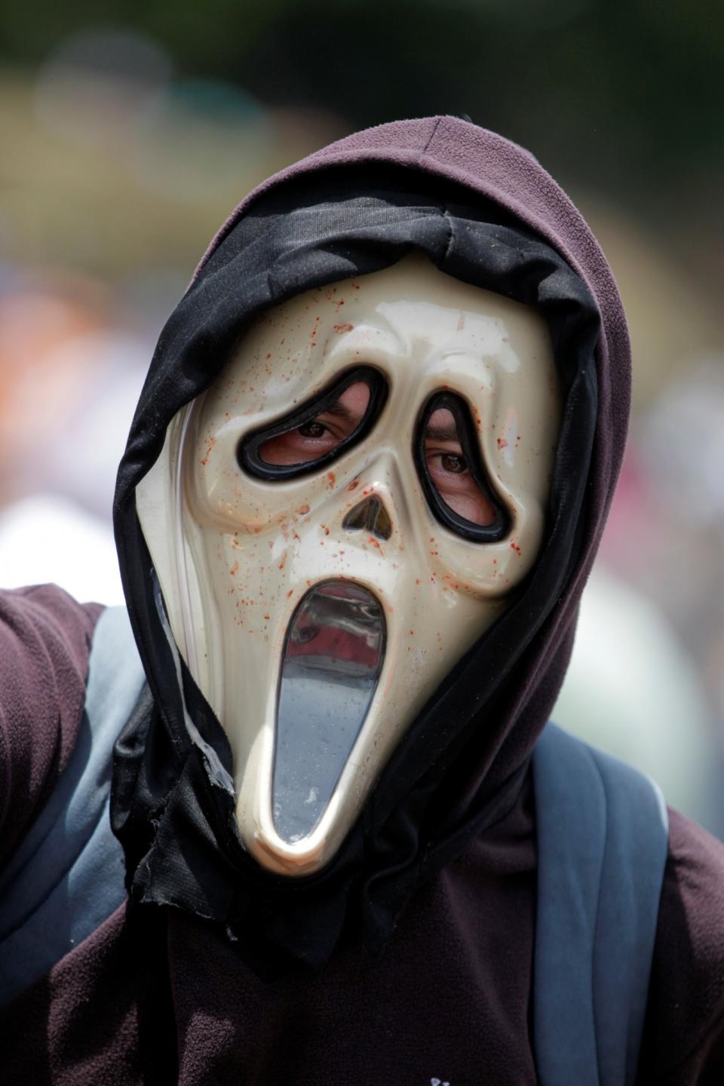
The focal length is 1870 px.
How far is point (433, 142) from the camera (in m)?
0.84
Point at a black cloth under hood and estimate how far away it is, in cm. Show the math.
Position in the image: (481, 685)
Edges: (291, 967), (410, 170)
Size in pixels = sqrt((410 - 291)**2 + (967 - 170)**2) = 806 px
Actual size ~ 34.6 cm
Distance from the camera = focal length * actual size / size in pixels = 1870 * 34.6 / 806 = 80.3 cm
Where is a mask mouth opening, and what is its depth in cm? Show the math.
Position in the image: (323, 700)
Edges: (289, 843), (350, 582)
Size in pixels = sqrt((350 - 289)**2 + (843 - 582)**2) = 268 px
Actual size ~ 11.5 cm
Distance from the camera = focal length * actual size / size in pixels = 1870 * 11.5 / 268 = 80.2 cm
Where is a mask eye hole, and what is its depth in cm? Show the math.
Position in the image: (316, 428)
Edges: (245, 470), (385, 385)
Size in pixels = sqrt((385 - 245)**2 + (470 - 385)**2) = 164 px
Actual size ~ 7.1 cm
Distance from the camera = focal length * actual size / size in pixels = 1870 * 7.1 / 164 = 81.0 cm
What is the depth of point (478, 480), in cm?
82.1
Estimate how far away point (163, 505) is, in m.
0.83
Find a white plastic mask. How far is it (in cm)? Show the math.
Position in the image: (350, 529)
Edges: (245, 842), (437, 273)
Size in pixels = sqrt((437 - 245)**2 + (842 - 273)**2) = 601 px
Actual size ~ 25.9 cm
Distance from the camera = focal length * actual size / size in pixels = 1870 * 25.9 / 601 = 80.6 cm
